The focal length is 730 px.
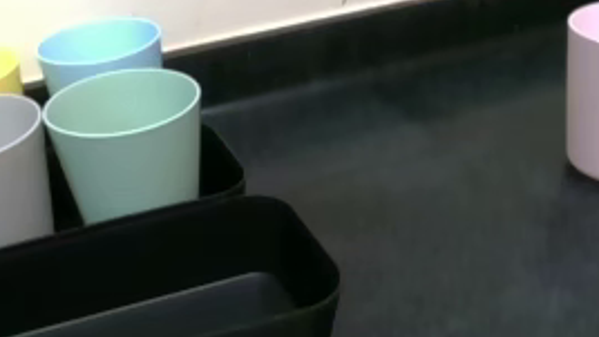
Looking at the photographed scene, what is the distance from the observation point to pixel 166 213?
33.3 centimetres

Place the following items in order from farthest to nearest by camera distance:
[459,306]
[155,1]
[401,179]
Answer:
1. [155,1]
2. [401,179]
3. [459,306]

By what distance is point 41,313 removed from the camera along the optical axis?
1.075ft

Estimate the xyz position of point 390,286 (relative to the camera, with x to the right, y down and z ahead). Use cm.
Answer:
(4.2, 5.7, 35.8)

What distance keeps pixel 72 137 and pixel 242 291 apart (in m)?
0.11

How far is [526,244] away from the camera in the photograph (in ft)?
1.26

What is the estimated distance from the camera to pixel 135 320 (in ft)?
1.10

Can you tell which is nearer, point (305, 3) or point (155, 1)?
point (155, 1)

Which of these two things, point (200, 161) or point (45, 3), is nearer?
point (200, 161)

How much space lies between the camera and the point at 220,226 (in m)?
0.34

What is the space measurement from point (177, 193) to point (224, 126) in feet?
0.51

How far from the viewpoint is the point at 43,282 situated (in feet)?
1.05

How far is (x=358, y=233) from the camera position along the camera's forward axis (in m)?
0.40

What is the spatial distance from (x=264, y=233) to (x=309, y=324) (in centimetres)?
7.6

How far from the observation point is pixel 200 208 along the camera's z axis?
13.26 inches

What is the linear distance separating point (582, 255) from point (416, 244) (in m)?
0.08

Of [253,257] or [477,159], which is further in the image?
[477,159]

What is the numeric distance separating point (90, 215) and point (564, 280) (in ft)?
0.75

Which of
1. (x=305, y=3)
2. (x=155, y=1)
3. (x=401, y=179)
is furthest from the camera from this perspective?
(x=305, y=3)

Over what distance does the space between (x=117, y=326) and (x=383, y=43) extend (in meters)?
0.31

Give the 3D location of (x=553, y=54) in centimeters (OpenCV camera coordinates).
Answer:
(18.7, -8.5, 58.3)

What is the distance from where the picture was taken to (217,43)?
50.8 cm

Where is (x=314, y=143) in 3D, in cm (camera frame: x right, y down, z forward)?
(0.8, -1.6, 48.1)
